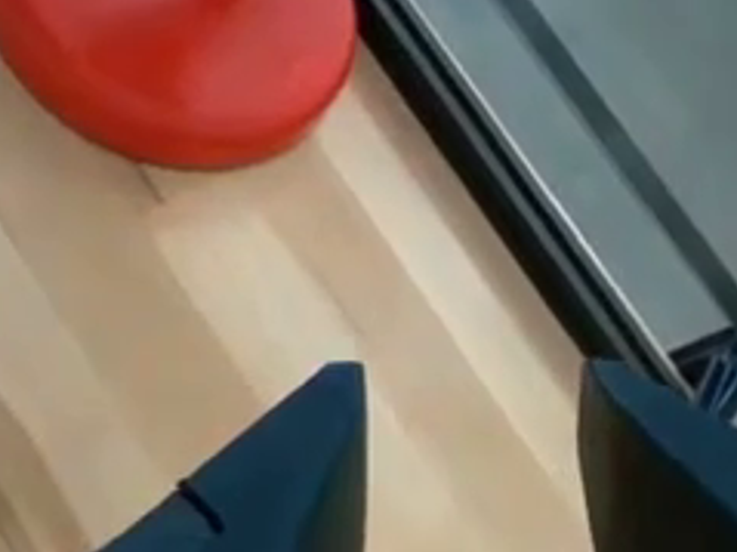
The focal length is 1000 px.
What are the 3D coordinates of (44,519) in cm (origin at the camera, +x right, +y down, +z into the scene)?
(-9.9, 7.4, 31.3)

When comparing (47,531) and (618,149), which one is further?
(618,149)

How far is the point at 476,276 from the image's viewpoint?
42.4 cm

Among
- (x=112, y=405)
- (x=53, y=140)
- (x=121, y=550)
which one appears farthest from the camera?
(x=53, y=140)

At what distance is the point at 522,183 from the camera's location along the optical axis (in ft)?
1.439

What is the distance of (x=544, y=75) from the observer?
5.789 ft

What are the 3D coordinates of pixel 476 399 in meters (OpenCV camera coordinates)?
(0.043, 0.049, 0.400)

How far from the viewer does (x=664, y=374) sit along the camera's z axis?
0.430 metres

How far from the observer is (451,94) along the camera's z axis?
1.438 feet

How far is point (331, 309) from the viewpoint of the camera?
388 mm

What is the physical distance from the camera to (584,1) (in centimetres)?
189.8

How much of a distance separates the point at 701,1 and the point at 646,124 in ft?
1.373

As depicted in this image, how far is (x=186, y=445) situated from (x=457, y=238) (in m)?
0.151

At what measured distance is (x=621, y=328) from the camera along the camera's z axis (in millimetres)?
431

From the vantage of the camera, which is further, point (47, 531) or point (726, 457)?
point (47, 531)

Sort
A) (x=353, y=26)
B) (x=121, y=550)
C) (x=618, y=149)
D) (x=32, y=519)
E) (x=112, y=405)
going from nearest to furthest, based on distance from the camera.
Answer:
(x=121, y=550), (x=32, y=519), (x=112, y=405), (x=353, y=26), (x=618, y=149)

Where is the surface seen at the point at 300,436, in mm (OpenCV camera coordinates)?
(-6, 14, 86)

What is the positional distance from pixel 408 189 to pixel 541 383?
98mm

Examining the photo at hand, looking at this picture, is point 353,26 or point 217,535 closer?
point 217,535

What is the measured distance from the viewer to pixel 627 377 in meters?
0.102

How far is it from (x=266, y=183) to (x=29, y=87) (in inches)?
3.71

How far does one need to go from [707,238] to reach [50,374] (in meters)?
1.625

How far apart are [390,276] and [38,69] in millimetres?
153
